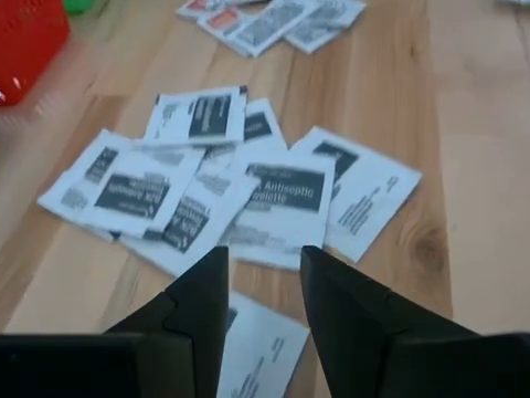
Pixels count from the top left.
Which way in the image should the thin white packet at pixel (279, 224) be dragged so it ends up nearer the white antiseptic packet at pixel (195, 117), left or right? left
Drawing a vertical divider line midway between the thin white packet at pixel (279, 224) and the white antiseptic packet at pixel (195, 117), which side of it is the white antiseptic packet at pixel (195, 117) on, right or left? left
